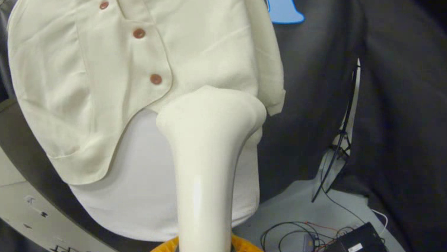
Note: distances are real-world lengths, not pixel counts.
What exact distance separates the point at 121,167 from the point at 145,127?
8.6 centimetres

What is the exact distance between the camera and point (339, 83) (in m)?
0.721

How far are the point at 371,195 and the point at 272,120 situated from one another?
114.4 centimetres

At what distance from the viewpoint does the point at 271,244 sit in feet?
3.220

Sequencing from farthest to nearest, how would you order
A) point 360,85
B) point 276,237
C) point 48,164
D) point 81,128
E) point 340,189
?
point 340,189
point 276,237
point 360,85
point 48,164
point 81,128

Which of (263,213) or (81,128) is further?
(263,213)

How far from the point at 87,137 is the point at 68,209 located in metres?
0.237

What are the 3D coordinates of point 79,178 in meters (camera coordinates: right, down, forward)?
(-0.249, 0.093, 0.258)

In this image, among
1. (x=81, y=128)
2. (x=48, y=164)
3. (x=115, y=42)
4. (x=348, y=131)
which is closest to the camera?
(x=115, y=42)

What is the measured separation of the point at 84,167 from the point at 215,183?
265 millimetres

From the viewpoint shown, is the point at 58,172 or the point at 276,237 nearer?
the point at 58,172

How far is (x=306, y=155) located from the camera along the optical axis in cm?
95.4

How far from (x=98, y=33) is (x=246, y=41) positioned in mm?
193

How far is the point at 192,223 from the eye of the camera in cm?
9.8

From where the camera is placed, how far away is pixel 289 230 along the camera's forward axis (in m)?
1.038

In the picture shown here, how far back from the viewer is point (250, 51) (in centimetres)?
25.0

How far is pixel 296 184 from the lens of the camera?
1.303m

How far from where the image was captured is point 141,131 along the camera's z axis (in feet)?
0.848

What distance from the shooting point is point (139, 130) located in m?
0.257

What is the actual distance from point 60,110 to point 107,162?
122 mm

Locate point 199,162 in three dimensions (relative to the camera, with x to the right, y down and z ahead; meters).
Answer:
(-0.015, 0.025, 0.117)

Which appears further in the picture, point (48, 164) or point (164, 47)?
point (48, 164)

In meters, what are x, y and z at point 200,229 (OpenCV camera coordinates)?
(-0.013, 0.067, 0.096)
